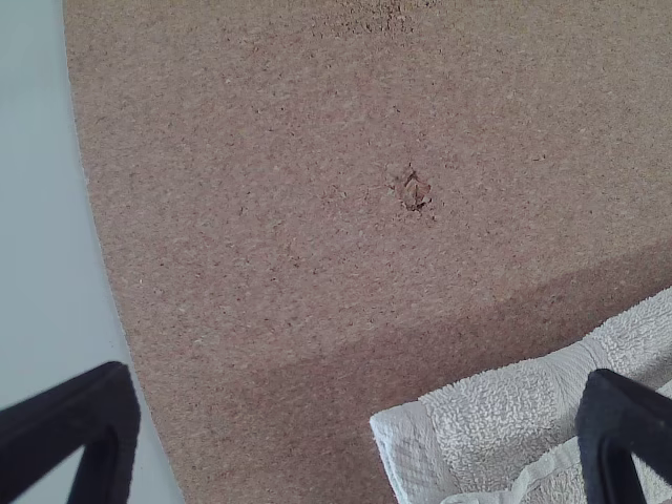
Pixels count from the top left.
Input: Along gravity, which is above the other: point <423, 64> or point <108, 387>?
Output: point <108, 387>
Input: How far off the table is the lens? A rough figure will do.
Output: 209 millimetres
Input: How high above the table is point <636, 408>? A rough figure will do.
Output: 144 millimetres
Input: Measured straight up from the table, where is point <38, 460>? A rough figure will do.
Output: 152 millimetres
